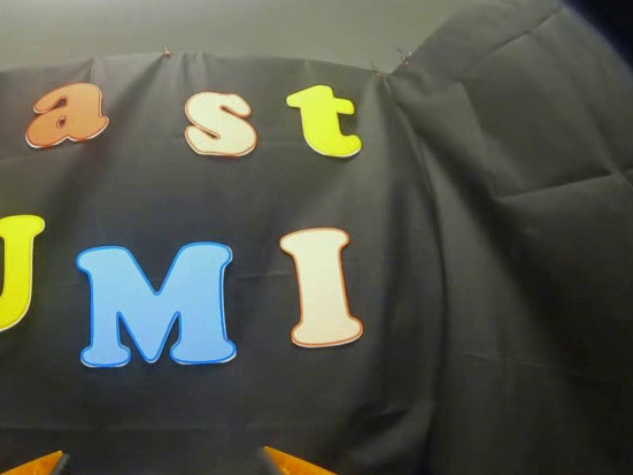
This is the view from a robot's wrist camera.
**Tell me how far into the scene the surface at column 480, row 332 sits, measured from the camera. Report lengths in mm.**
856 mm.

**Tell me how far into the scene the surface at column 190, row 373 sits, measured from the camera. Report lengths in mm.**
771 mm.

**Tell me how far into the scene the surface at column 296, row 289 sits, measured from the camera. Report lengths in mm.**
899 mm.

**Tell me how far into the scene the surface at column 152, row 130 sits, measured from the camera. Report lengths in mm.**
918 mm.

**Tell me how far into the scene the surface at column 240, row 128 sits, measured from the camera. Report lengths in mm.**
1004 mm.

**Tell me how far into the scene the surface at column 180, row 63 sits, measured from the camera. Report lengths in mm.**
1029 mm.

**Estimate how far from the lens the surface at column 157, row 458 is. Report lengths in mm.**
687 mm.

